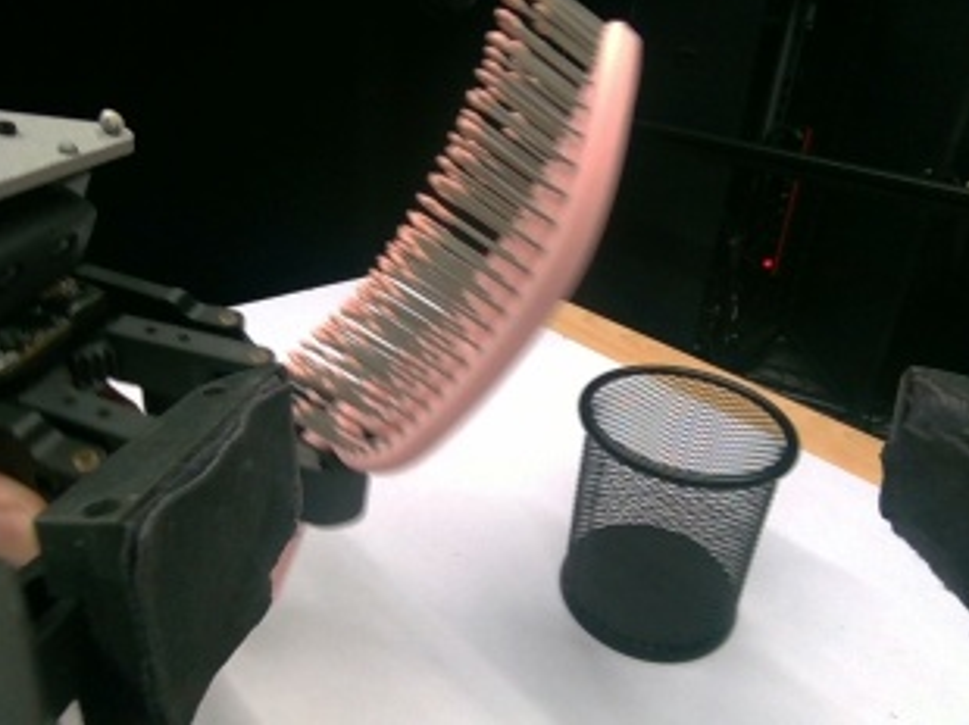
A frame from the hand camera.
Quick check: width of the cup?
0.073 m
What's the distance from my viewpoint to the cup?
0.252 m
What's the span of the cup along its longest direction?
0.125 m
